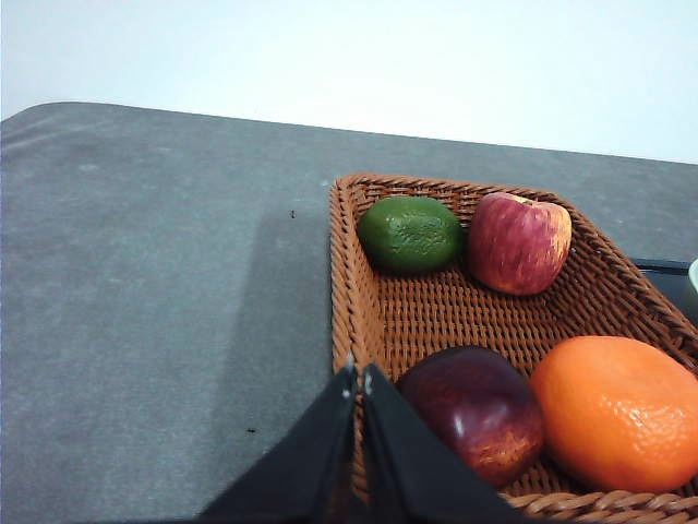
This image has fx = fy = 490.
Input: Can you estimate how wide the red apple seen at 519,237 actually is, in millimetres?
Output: The red apple seen at 519,237: about 67 millimetres.
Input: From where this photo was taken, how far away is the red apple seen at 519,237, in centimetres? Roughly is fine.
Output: I'd say 33 centimetres.
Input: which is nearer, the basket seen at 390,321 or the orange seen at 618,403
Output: Going with the orange.
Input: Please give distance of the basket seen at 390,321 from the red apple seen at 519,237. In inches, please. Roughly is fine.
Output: Around 4 inches.
